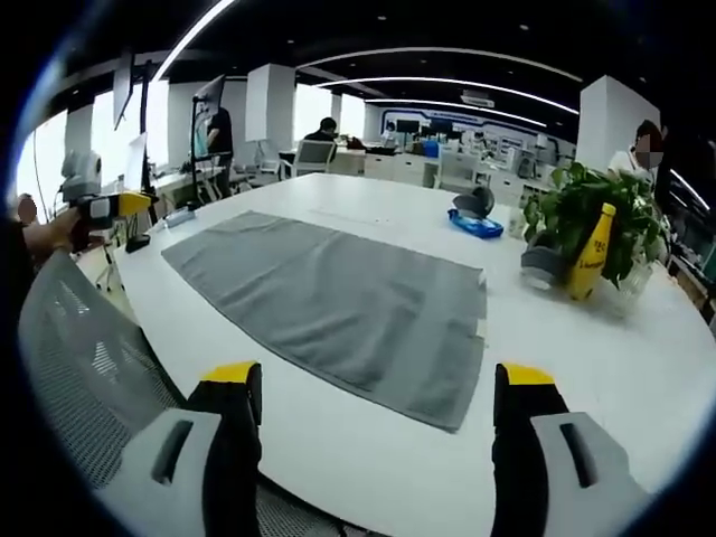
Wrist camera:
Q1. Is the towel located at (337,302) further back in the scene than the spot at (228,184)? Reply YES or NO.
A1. NO

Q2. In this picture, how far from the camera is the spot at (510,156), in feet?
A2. 9.7 ft.

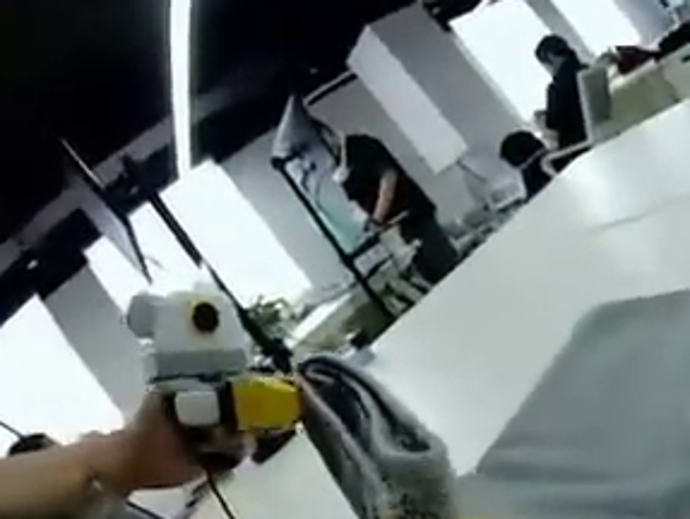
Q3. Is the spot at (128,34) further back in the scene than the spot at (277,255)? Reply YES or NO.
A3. NO

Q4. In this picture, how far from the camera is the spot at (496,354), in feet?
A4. 1.7 ft.

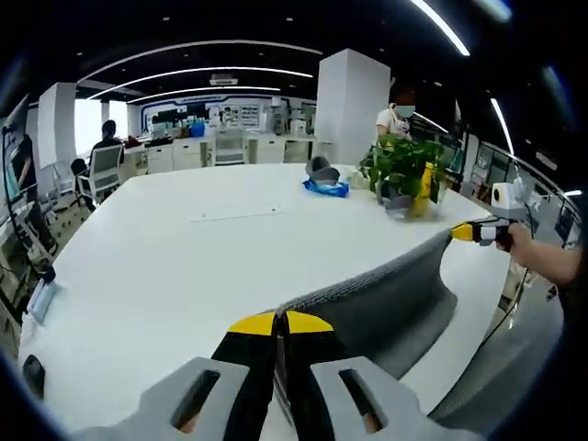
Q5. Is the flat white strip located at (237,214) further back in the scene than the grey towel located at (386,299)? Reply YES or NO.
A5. YES

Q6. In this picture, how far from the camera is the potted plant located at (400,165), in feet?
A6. 2.0 ft.

